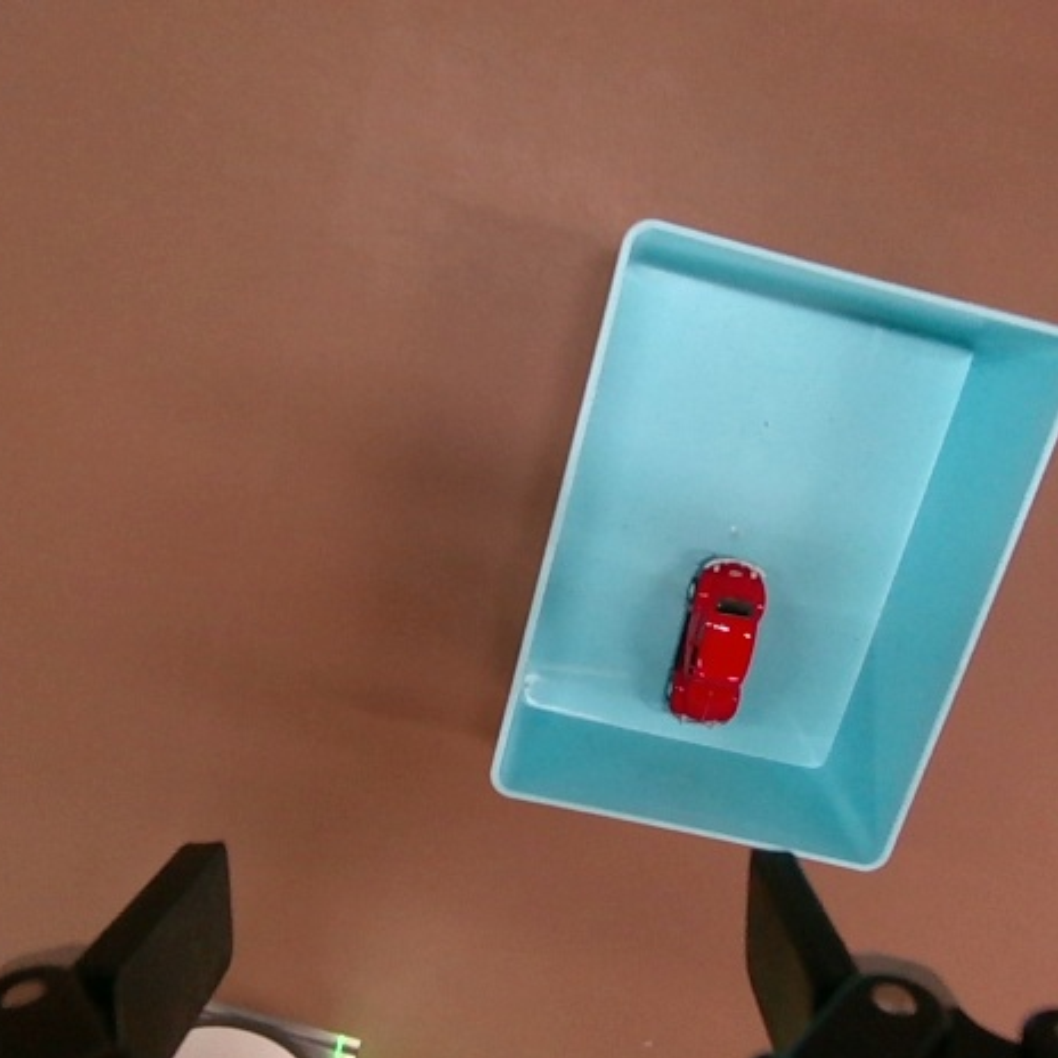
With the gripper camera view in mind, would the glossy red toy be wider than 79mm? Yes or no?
no

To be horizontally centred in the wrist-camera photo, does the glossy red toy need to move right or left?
left

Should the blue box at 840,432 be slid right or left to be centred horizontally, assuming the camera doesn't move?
left

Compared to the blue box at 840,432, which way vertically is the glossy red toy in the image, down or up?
down

